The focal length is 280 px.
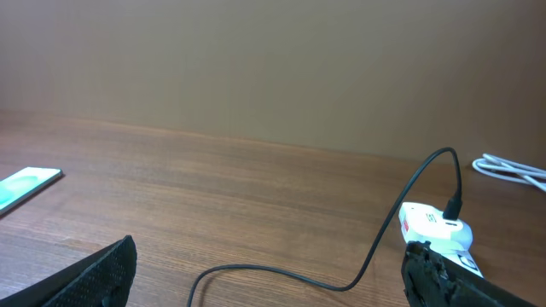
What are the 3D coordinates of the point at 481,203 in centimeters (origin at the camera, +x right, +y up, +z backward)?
(35.2, -8.4, -45.6)

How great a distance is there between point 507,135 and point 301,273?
510 millimetres

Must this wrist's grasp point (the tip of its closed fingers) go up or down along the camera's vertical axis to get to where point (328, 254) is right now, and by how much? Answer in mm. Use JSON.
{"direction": "down", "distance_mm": 90}

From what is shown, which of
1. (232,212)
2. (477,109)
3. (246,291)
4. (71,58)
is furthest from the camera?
(71,58)

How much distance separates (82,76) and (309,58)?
21.00 inches

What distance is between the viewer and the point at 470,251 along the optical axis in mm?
356

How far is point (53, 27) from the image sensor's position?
24.01 inches

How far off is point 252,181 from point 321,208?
0.128m

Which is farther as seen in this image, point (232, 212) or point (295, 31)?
point (295, 31)

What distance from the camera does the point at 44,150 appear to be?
540mm

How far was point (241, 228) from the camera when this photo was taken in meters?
0.371

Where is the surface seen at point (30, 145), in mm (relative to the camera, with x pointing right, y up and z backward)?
(-487, 15, -555)

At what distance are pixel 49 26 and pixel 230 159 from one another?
1.679 ft

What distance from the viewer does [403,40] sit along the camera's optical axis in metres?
0.494

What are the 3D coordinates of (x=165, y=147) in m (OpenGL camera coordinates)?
(-0.221, 0.012, -0.580)

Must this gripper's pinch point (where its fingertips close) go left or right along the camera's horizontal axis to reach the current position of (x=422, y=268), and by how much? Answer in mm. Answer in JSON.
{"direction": "right", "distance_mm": 46}

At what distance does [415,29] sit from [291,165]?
328 millimetres

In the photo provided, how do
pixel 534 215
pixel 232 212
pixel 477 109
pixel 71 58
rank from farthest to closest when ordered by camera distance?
pixel 71 58, pixel 477 109, pixel 534 215, pixel 232 212

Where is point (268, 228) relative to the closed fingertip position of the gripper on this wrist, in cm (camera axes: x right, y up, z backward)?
(-0.3, -6.8, -27.9)

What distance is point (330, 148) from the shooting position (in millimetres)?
614

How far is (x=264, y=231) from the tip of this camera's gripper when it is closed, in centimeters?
28.4

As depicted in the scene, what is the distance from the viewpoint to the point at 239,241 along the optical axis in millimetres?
349

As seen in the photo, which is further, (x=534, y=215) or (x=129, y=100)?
(x=129, y=100)

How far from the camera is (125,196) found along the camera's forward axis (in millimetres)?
421

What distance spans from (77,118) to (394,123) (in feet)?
2.483

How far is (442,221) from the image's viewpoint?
12.50 inches

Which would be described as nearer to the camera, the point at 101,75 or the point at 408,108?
the point at 408,108
